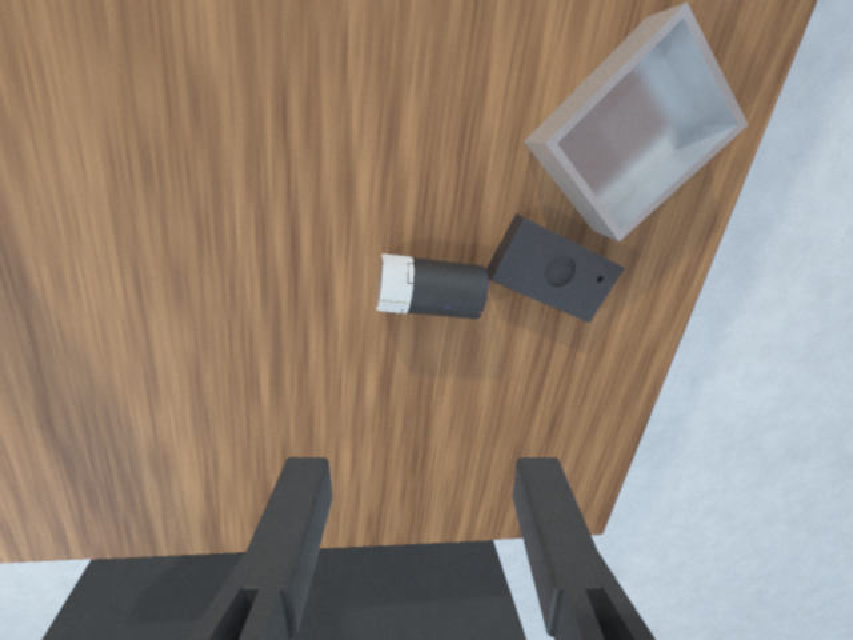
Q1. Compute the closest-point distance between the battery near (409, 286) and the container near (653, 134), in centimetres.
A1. ~6.5 cm

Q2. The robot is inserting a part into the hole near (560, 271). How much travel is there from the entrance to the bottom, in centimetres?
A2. ~0.4 cm

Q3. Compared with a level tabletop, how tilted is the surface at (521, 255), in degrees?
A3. ~0 deg

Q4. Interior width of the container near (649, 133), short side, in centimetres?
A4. ~6.4 cm

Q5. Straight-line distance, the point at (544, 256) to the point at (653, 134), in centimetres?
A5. ~9.4 cm

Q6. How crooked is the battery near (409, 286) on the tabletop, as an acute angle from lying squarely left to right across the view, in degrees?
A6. ~9 deg

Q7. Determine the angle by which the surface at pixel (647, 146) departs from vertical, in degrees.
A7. ~90 deg

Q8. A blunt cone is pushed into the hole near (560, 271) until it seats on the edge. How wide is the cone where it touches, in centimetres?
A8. ~2.1 cm

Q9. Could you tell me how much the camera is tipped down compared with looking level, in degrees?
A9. ~64 deg

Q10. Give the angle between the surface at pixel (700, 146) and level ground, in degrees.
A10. ~90 deg

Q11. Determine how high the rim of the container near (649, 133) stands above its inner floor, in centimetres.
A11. ~2.6 cm

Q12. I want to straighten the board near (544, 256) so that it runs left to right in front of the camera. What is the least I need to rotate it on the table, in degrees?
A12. ~26 deg

